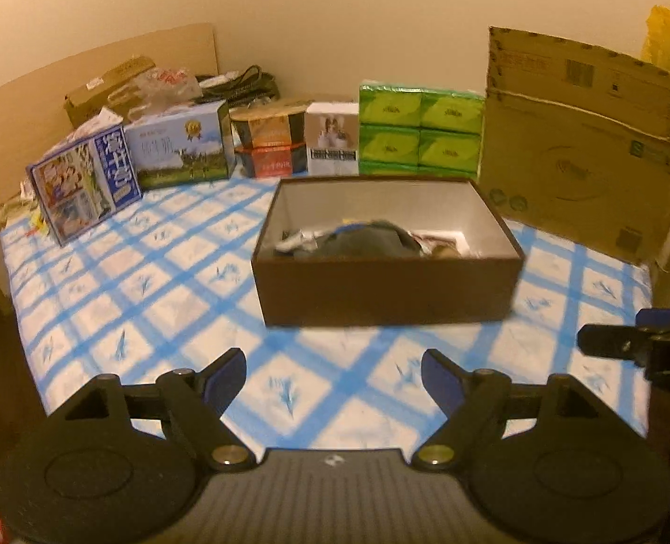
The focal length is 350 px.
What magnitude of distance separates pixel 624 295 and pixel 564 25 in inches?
33.58

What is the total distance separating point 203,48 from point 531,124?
1.733 metres

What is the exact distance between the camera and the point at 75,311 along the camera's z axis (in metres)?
0.502

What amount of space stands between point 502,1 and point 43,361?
148.6cm

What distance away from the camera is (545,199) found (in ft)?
1.981

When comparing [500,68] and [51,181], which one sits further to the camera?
[51,181]

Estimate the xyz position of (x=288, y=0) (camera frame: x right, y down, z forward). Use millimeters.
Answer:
(-207, -1203, 1200)

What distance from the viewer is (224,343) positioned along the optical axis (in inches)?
17.90

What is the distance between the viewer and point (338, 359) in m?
0.433

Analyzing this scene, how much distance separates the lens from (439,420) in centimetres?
35.5

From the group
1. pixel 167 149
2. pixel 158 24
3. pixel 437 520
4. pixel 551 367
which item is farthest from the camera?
pixel 158 24

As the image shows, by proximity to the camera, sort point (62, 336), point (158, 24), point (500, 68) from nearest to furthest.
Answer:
point (62, 336), point (500, 68), point (158, 24)

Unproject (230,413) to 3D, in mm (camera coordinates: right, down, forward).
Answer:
(-121, 164, 372)

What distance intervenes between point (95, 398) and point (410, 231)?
0.619m

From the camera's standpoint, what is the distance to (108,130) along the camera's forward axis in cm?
70.4

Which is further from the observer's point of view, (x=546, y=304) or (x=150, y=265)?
(x=150, y=265)

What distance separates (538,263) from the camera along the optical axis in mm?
560

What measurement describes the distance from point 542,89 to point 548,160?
5.47 inches

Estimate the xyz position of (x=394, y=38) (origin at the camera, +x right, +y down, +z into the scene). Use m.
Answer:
(0.221, -0.870, 1.084)

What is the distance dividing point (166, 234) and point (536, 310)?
718mm

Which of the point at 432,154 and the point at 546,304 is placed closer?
the point at 546,304

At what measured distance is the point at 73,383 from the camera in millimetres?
384

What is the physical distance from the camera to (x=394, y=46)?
1.105 m
